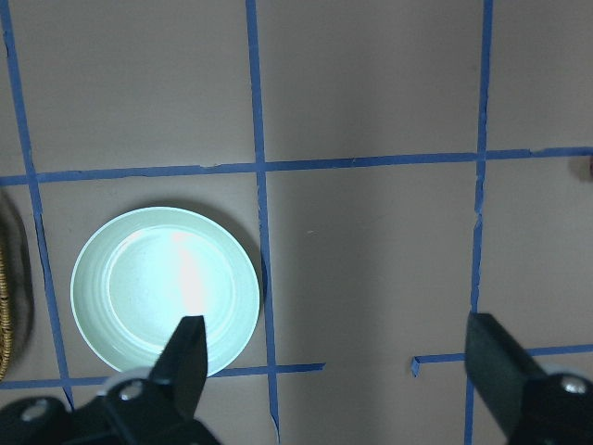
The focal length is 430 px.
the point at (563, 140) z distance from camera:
47.5cm.
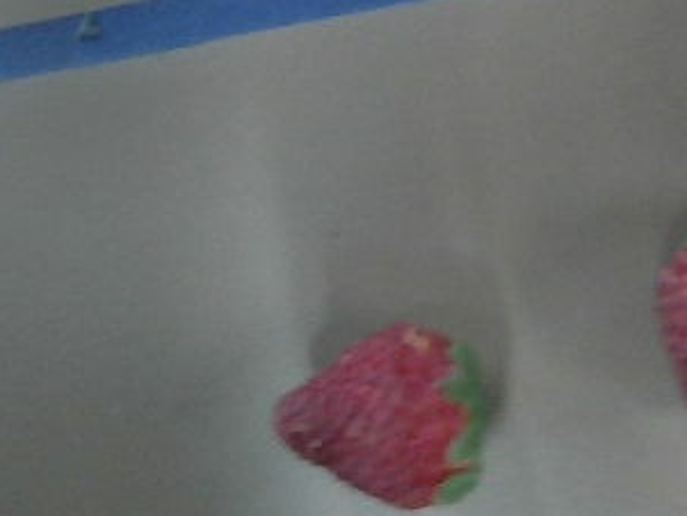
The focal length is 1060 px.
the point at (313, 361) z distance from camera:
20.8cm.
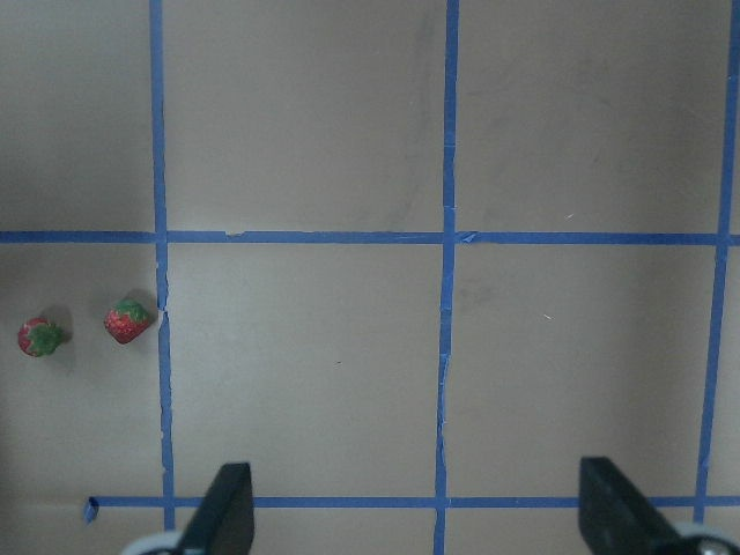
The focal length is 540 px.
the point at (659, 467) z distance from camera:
48.6cm.
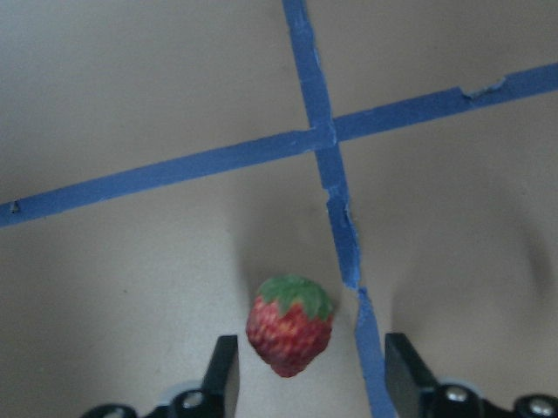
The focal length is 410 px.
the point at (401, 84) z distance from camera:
15.7cm.
